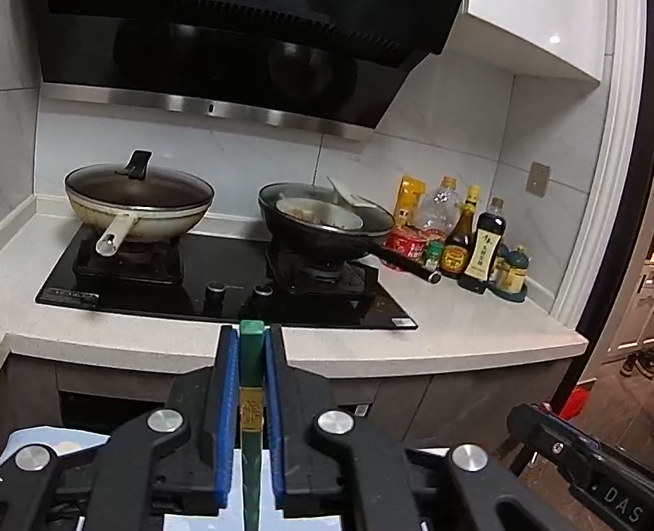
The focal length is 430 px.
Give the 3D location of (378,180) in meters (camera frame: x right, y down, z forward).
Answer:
(0.160, -0.255, 1.304)

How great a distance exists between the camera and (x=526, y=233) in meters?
1.29

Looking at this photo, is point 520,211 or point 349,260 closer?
point 349,260

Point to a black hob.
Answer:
(223, 281)

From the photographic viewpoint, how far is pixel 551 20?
0.84 m

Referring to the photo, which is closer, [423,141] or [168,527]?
[168,527]

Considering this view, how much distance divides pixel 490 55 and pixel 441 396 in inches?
37.63

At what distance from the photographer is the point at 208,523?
438mm

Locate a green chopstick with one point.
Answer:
[250,492]

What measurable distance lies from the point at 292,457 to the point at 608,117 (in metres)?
1.25

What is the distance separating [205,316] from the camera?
0.77m

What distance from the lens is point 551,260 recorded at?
46.61 inches

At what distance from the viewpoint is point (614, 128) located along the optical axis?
94.0 centimetres

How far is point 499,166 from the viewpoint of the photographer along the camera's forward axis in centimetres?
142.0

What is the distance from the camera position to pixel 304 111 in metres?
1.07

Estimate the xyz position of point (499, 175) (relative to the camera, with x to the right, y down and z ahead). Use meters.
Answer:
(0.614, -0.296, 1.418)

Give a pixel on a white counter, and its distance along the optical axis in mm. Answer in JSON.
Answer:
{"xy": [425, 329], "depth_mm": 932}

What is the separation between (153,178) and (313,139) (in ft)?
1.67

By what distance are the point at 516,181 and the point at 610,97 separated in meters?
0.46

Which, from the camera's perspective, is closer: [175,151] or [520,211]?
[175,151]
